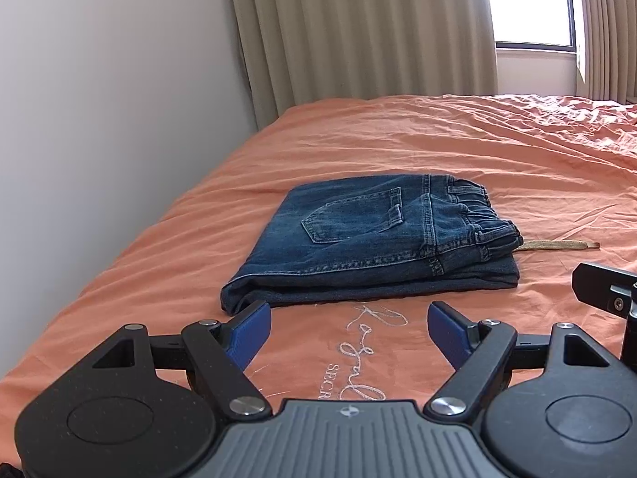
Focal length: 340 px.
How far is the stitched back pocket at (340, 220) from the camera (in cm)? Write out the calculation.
Actual size ~ 13.6 cm
Endpoints: (304, 228), (402, 207)
Size in pixels = sqrt((402 - 304)**2 + (228 - 207)**2) = 100 px
Distance = focal length * actual size / size in pixels = 340 * 13.6 / 100 = 46.2 cm
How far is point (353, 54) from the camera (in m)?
1.647
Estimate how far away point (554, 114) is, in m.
0.907
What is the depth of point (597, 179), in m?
0.550
